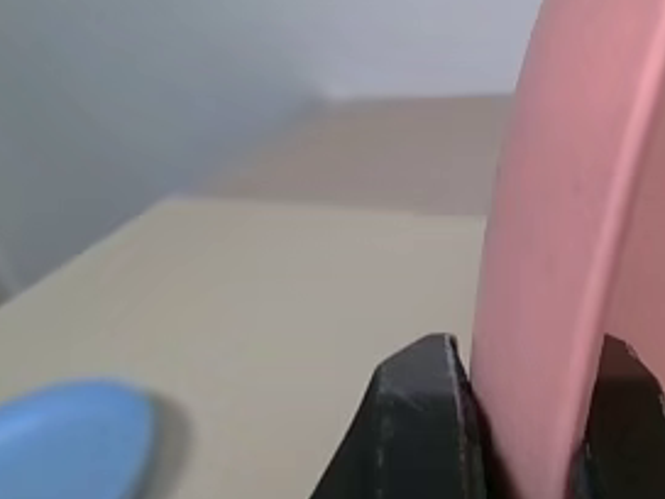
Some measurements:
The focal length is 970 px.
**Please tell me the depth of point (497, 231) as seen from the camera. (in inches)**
3.0 inches

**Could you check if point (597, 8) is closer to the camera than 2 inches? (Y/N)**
N

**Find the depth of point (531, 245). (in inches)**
2.8 inches

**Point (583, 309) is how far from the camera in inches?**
2.6 inches

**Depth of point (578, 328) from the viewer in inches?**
2.6 inches

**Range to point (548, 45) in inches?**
3.0 inches

